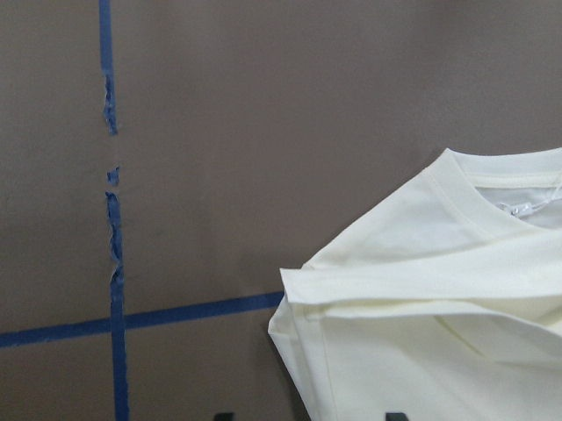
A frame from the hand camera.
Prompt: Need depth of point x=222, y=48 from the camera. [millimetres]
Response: 330 mm

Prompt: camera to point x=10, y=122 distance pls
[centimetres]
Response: 32.3 cm

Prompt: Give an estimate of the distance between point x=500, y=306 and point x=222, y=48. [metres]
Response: 0.279 m

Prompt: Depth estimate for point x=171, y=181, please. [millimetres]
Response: 303 mm

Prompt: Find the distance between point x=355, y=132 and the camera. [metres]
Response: 0.306 m

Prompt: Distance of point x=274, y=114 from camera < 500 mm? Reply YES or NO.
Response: YES

